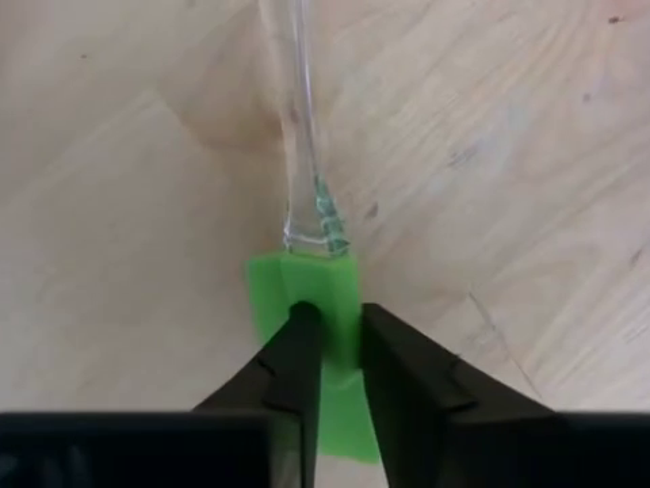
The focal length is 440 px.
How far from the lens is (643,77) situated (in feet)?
0.294

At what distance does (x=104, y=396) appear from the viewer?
3.67 inches

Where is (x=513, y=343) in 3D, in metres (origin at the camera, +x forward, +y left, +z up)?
(0.103, -0.043, -0.023)

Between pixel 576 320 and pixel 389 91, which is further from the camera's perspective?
pixel 576 320

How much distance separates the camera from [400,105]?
0.084 meters

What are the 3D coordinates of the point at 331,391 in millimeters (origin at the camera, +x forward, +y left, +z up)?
(99, -1, -33)

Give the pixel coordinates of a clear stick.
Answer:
(299, 149)

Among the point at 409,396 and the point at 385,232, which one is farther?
the point at 385,232

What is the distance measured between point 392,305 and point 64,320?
69mm

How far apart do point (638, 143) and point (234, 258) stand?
0.282 ft

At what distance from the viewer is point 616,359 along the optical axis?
109 millimetres

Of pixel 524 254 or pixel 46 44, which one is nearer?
pixel 46 44

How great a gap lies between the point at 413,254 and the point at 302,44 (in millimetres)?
47

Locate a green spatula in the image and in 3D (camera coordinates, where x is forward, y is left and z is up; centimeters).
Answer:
(325, 293), at (9.1, 0.0, -1.0)

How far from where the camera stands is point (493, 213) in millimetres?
93

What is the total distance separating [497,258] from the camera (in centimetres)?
9.6

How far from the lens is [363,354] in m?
0.098

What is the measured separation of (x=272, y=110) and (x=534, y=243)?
0.062 meters

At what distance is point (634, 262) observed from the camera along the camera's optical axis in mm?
101
